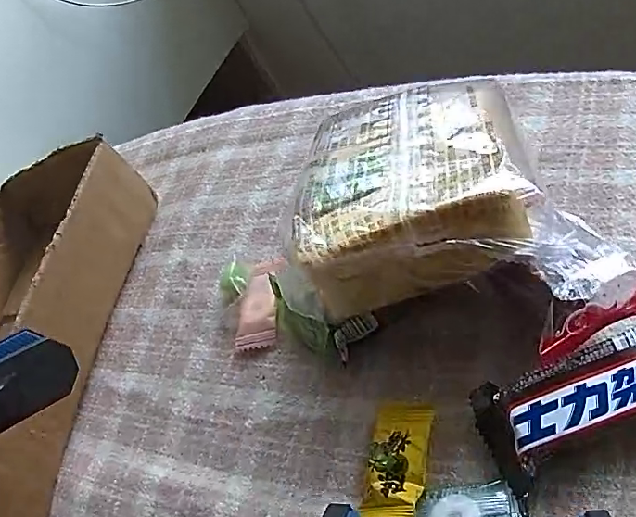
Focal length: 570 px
- Need depth of the point at (x=401, y=203) from the camera. I need it in cm. Reply in plain English.
- The point at (x=401, y=203) lies at roughly 18 cm from the camera.
- Need depth of the point at (x=302, y=256) from the camera. I need it in cm. Reply in plain English.
- The point at (x=302, y=256) lies at roughly 20 cm from the camera.
- Need depth of the point at (x=250, y=456) from the camera. I need it in cm. Reply in plain English.
- The point at (x=250, y=456) lies at roughly 23 cm from the camera.
- Need depth of the point at (x=233, y=314) from the camera. I need it in cm. Reply in plain English.
- The point at (x=233, y=314) lies at roughly 28 cm from the camera.
- Need depth of the point at (x=229, y=120) from the camera. I need it in cm. Reply in plain English.
- The point at (x=229, y=120) lies at roughly 39 cm from the camera.
